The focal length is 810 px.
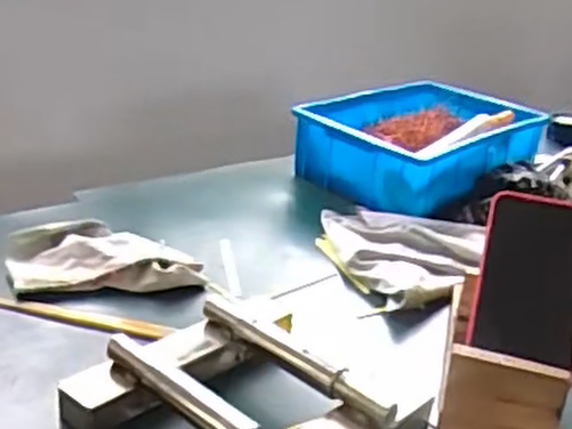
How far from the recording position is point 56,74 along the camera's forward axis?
122.9 cm

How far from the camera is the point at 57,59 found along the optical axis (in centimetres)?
122.9

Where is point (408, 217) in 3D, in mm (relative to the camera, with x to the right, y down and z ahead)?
(131, 3, 875)

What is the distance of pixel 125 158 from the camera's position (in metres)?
1.282

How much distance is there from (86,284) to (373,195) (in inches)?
13.83

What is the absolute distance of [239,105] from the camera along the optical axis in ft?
4.425

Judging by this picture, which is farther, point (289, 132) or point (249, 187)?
point (289, 132)

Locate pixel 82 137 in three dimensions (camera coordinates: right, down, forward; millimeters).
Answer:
(-316, -120, 1255)

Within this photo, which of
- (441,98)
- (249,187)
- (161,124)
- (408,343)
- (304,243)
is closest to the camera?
(408,343)

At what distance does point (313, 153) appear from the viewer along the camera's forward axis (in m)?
0.942

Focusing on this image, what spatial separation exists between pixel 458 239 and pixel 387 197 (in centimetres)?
10.4

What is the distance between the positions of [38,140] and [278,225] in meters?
0.544

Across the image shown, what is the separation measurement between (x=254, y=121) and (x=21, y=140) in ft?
1.229

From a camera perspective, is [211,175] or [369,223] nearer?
[369,223]

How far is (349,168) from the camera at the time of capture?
3.001ft

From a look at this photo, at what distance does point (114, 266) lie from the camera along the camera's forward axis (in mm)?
723

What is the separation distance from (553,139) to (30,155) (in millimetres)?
791

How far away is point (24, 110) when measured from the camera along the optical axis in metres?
1.220

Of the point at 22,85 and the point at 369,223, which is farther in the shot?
the point at 22,85

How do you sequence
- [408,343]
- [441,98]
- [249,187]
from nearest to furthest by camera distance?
[408,343] < [249,187] < [441,98]

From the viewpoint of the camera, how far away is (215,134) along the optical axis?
131.8cm

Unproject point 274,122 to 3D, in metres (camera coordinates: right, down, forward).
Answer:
(-0.019, -0.154, 1.358)

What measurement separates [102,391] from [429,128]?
60.3cm
